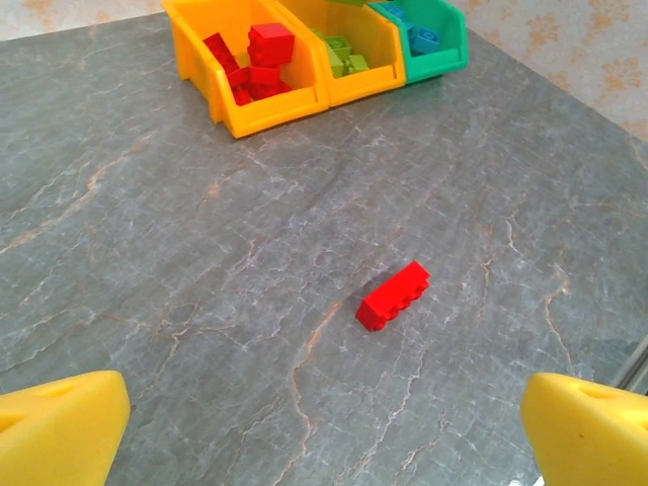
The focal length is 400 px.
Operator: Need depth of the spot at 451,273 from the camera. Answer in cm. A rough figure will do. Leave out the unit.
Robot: 38
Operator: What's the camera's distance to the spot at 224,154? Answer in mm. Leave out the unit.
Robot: 427
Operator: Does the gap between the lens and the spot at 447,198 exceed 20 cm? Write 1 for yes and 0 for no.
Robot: 1
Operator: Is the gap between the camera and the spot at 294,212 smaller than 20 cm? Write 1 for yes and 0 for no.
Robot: 0
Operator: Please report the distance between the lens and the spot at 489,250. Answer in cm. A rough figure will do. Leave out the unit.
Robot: 40
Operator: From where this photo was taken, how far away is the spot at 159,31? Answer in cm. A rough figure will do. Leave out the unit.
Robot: 55
